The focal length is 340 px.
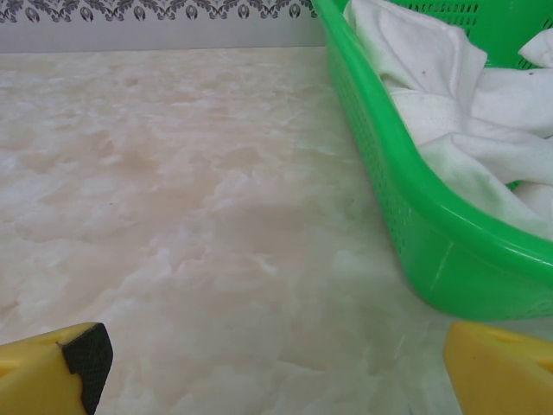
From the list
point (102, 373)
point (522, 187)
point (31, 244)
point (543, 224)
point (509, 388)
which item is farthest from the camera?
point (31, 244)

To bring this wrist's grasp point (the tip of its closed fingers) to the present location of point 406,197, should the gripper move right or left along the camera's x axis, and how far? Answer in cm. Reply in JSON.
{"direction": "right", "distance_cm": 4.5}

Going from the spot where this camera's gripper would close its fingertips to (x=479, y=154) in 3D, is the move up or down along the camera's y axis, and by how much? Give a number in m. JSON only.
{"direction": "up", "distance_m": 0.062}

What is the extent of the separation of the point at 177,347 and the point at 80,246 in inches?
3.82

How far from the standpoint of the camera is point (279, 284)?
0.197m

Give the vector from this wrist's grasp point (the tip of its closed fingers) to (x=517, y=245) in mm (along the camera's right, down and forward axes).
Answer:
(72, -25, 8)

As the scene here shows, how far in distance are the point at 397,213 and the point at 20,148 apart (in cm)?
30.2

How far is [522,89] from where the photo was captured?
222mm

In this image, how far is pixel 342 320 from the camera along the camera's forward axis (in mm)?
182

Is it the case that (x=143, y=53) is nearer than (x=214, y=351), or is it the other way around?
(x=214, y=351)

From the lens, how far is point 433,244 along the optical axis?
14.2 cm

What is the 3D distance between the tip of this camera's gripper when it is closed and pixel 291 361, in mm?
84

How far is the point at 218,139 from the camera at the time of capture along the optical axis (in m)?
0.291

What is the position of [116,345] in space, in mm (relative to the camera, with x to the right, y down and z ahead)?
(-81, 68, 171)

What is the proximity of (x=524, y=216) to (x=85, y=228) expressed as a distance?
0.813 ft

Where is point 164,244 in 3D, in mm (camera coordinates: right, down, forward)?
(-71, 21, 215)

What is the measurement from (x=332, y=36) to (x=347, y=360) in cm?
18.3

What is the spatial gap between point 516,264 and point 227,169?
0.204 meters

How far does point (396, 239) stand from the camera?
0.196 meters

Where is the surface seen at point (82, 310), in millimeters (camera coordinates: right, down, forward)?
(-106, 54, 183)

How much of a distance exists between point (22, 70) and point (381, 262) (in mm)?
431

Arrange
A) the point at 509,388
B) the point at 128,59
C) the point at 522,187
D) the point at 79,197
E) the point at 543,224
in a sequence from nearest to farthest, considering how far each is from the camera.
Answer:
the point at 509,388, the point at 543,224, the point at 522,187, the point at 79,197, the point at 128,59

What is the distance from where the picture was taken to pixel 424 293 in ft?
0.575

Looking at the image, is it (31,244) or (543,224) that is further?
(31,244)

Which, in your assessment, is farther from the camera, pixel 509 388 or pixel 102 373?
pixel 102 373

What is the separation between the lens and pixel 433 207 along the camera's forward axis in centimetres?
11.1

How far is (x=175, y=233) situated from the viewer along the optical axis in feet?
0.728
